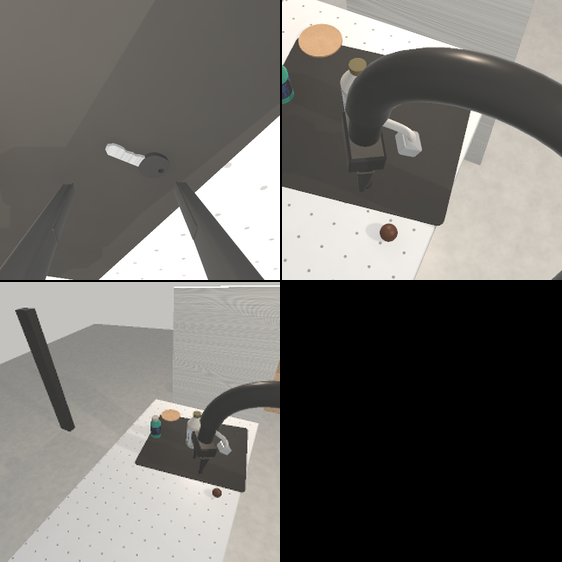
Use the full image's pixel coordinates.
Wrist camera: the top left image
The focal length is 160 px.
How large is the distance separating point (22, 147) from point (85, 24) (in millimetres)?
78

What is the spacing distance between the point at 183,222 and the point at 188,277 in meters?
0.16

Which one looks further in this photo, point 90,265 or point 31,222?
point 90,265

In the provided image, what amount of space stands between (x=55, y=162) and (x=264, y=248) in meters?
0.25

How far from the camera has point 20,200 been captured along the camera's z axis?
11.6 centimetres

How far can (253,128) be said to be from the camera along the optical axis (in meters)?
0.10

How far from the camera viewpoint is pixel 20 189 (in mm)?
110

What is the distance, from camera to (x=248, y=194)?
0.454ft

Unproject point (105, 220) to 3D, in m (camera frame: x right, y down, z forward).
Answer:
(-0.032, 0.074, 0.141)

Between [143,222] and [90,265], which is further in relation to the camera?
[90,265]

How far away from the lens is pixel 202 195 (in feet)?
0.44

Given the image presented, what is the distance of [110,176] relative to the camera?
0.360 feet

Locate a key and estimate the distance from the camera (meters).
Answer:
(143, 162), 0.100 meters

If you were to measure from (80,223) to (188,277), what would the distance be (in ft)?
0.69

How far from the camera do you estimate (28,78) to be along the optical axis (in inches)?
2.72

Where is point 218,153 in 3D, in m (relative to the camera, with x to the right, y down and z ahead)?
(0.050, 0.009, 0.107)

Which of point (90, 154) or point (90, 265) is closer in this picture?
point (90, 154)

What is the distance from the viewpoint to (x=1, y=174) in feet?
0.33
